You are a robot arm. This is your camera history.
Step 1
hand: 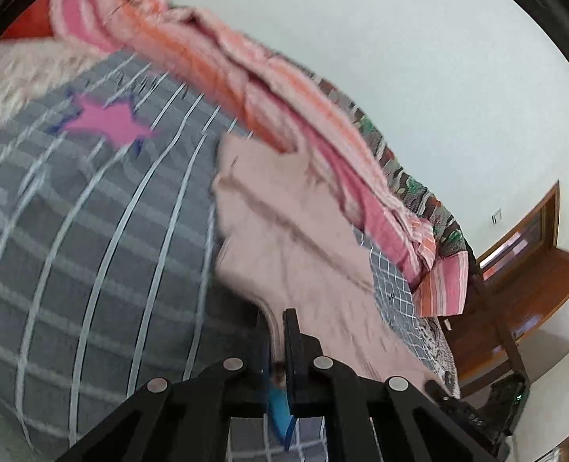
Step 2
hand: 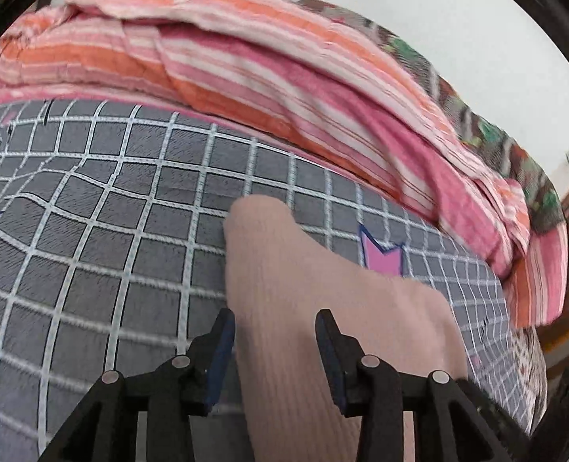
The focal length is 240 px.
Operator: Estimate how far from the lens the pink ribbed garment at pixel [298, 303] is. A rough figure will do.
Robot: 13 cm
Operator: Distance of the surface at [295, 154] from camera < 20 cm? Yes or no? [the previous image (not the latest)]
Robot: No
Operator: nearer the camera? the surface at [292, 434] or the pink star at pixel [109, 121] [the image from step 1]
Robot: The surface at [292, 434]
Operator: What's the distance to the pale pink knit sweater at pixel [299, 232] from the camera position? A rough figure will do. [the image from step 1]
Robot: 38 cm
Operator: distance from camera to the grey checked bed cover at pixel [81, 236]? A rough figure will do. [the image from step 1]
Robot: 13 cm
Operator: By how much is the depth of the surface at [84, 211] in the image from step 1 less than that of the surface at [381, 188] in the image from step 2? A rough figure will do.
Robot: 20 cm
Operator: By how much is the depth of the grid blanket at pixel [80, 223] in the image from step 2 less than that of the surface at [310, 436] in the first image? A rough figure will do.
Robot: 5 cm
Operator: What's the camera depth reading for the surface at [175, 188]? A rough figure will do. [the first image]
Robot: 24 cm
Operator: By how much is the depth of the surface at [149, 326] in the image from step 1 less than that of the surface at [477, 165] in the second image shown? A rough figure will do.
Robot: 19 cm
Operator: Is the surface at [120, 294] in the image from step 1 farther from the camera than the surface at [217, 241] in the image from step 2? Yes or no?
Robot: No
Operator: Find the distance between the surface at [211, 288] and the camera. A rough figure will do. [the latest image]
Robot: 16 cm
